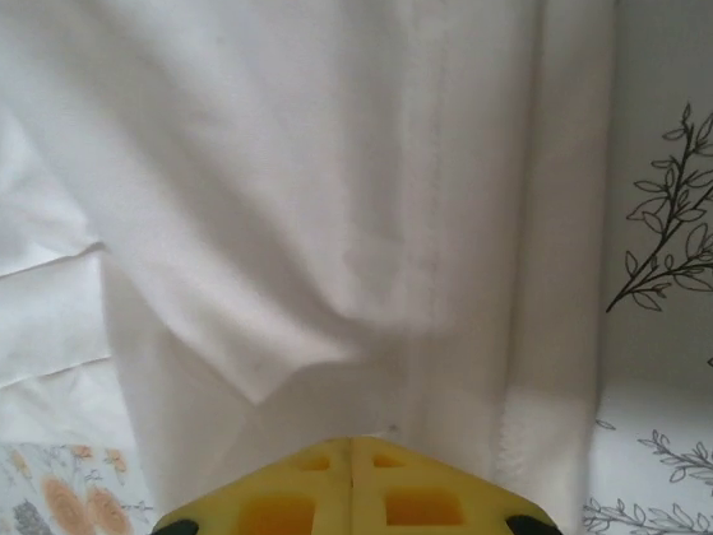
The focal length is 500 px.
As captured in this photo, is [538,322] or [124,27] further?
[124,27]

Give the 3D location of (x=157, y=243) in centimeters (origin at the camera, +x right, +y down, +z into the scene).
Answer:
(-5.3, -0.6, 13.2)

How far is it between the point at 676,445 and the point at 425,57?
88mm

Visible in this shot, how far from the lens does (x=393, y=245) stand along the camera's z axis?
111 mm

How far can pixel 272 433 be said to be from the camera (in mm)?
135

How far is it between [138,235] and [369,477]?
0.310ft

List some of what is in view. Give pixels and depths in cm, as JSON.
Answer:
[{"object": "white cloth", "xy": [316, 195], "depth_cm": 11.7}]

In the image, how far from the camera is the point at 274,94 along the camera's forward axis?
0.377 ft

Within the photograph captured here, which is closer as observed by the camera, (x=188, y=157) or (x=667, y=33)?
(x=667, y=33)

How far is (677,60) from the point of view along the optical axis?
0.259 feet

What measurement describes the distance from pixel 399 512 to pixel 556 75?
0.077 metres

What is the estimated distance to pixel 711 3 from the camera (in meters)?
0.075

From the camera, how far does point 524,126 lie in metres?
0.092

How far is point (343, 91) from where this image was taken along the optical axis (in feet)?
0.350

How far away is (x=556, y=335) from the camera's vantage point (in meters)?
0.099

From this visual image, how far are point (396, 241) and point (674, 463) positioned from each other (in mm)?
70

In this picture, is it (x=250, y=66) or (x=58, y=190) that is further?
(x=58, y=190)

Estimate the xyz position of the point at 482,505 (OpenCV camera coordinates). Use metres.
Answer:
(0.017, 0.032, 0.066)
